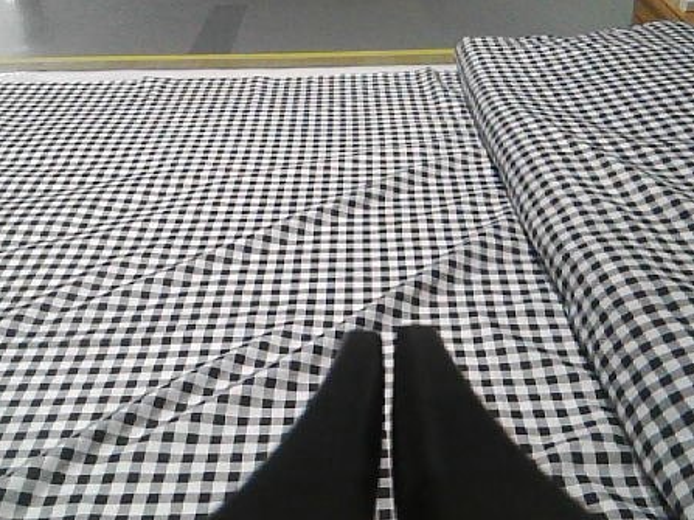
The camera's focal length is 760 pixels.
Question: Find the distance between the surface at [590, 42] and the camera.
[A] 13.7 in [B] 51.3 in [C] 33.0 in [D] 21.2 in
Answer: [B] 51.3 in

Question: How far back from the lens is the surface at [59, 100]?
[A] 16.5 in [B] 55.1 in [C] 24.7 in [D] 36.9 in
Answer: [B] 55.1 in

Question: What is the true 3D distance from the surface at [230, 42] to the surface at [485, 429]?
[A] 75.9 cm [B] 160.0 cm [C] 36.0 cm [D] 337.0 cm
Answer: [D] 337.0 cm

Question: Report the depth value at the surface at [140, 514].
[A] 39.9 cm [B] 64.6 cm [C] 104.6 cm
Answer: [B] 64.6 cm

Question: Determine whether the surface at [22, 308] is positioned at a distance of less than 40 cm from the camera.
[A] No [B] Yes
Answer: [A] No

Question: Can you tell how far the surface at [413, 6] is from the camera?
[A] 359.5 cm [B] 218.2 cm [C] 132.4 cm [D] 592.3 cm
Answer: [A] 359.5 cm

